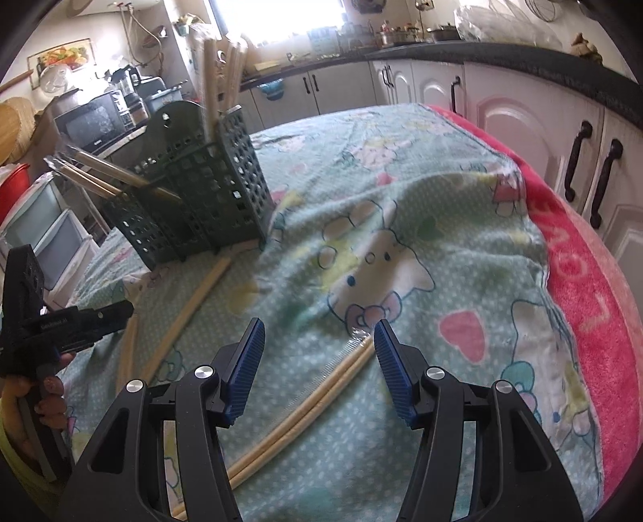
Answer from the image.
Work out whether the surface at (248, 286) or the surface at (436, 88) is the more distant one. the surface at (436, 88)
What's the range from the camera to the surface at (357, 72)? about 1.266 m
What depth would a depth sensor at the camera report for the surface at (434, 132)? about 0.337 m
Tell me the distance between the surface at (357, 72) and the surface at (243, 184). about 1.643 m
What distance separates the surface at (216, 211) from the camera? about 0.214 m
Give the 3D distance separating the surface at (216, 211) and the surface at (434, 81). about 0.742 m
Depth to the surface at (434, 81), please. about 0.531 m
